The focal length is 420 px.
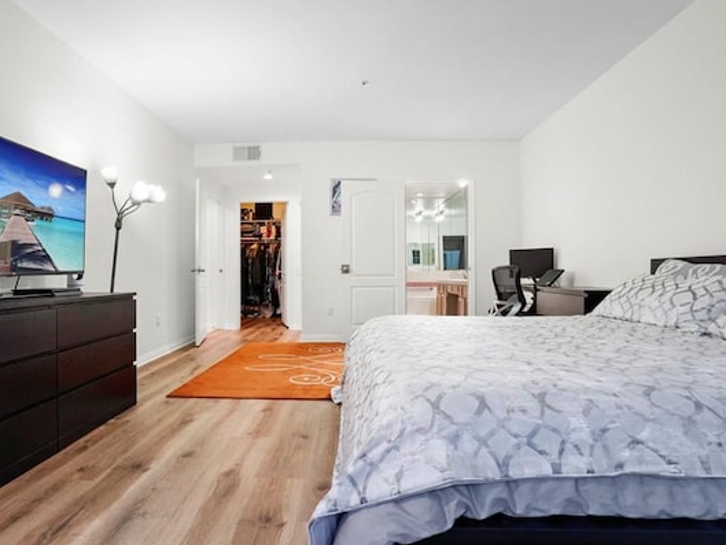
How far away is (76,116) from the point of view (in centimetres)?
299

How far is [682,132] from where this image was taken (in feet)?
9.20

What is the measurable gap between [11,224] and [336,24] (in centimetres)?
228

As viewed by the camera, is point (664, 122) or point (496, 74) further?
point (496, 74)

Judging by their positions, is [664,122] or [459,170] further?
[459,170]

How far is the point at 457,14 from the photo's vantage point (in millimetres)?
2710

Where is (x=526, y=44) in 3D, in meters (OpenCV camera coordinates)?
(1.18, -1.66, 3.11)

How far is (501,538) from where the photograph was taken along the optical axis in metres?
0.94

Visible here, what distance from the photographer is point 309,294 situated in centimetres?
533

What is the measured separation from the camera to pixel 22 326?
1800 millimetres

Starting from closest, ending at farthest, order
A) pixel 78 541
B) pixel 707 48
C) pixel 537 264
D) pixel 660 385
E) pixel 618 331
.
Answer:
pixel 660 385
pixel 78 541
pixel 618 331
pixel 707 48
pixel 537 264

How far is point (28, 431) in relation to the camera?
1.80 meters

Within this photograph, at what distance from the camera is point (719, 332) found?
1.71 m

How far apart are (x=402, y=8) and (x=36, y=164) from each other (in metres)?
2.37

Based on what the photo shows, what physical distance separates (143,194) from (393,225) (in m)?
3.00

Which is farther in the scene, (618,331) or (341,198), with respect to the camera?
(341,198)

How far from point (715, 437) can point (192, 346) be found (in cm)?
486

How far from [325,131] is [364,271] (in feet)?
5.83

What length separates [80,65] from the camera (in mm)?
3031

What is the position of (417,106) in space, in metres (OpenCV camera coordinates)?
(0.54, -1.66, 4.20)

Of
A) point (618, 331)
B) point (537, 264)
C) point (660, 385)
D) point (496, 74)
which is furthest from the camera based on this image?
point (537, 264)

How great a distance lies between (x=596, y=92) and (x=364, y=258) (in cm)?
294

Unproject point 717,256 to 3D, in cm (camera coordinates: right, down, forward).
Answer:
(203, -9, 252)
